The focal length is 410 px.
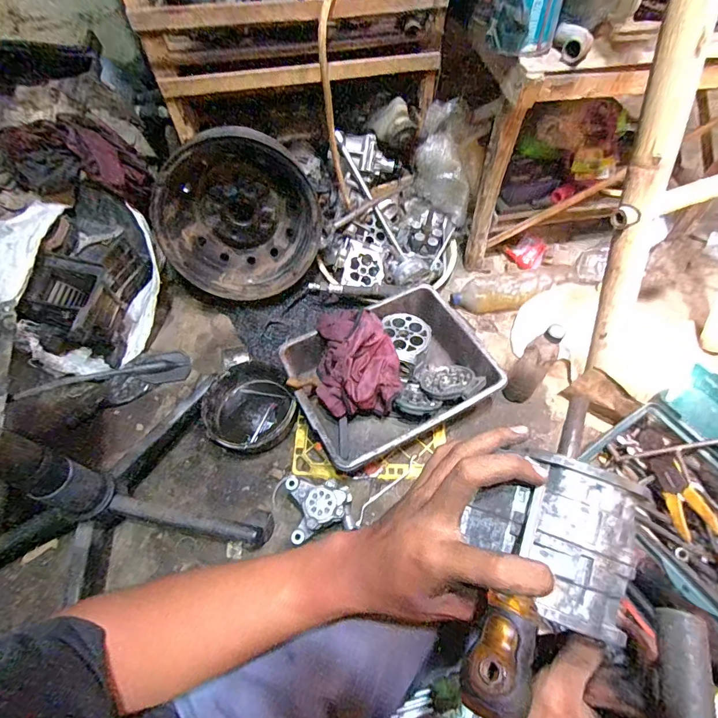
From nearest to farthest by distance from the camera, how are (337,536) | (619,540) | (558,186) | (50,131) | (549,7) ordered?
(619,540)
(337,536)
(549,7)
(50,131)
(558,186)

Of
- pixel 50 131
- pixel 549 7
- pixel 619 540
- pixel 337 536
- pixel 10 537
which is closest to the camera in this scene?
pixel 619 540

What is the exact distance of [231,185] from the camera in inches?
38.02

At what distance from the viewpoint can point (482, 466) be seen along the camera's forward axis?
25.2 cm

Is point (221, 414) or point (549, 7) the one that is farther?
point (221, 414)

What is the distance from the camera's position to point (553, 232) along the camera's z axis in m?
1.170

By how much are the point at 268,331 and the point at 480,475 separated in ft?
2.704

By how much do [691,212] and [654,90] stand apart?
2.372ft

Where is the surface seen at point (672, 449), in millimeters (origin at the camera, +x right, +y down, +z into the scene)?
(562, 162, 731)

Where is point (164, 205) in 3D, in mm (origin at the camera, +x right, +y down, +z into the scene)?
(-426, -335, 890)

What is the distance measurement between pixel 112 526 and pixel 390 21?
3.691ft

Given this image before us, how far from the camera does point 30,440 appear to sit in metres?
0.842

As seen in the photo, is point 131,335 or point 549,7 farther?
point 131,335

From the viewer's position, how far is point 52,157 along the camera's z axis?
2.685ft

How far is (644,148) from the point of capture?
0.607 meters

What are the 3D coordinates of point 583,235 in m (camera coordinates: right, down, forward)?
(0.646, -0.357, 1.174)

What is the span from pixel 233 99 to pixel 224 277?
0.463 meters

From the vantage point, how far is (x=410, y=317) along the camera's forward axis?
914 millimetres

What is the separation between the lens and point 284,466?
2.778 feet

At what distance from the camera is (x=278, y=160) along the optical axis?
958mm

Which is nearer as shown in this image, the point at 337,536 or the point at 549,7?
the point at 337,536

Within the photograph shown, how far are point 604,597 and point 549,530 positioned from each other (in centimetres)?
4.9

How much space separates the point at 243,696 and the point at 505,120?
91.9 cm
